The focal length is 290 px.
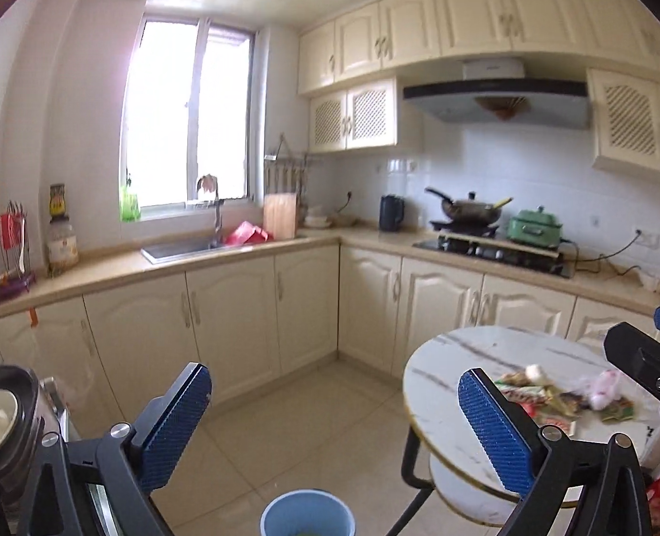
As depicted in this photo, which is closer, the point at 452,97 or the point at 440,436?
the point at 440,436

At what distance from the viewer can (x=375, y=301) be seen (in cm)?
160.0

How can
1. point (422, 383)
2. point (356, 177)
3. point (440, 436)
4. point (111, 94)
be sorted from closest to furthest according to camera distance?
point (440, 436) < point (422, 383) < point (111, 94) < point (356, 177)

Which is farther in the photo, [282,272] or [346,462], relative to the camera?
[282,272]

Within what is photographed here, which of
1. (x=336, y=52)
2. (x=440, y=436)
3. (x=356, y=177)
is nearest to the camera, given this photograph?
(x=440, y=436)

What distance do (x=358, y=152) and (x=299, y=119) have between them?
51.3cm

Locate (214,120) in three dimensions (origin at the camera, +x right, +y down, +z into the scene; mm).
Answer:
(-777, -1000, 1806)

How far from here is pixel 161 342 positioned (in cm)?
110.1

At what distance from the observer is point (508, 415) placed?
78 mm

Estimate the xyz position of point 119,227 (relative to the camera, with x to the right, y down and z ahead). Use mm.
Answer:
(-1131, -234, 1366)

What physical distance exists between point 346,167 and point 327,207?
1.190ft

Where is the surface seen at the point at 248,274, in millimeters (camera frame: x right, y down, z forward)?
(-366, 26, 1355)

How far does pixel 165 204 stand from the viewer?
5.133ft

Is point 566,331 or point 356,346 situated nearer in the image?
point 566,331

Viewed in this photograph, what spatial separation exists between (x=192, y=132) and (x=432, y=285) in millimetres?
1673

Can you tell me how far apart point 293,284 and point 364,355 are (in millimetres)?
600

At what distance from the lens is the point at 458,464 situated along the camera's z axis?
0.956 ft

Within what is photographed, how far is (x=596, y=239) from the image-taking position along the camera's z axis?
1159 millimetres

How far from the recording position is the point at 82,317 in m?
0.84

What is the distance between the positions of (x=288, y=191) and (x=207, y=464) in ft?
5.79

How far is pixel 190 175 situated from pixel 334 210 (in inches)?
45.48

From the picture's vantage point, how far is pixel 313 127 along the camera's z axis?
2.16 meters

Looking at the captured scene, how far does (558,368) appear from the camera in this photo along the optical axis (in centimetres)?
47.8
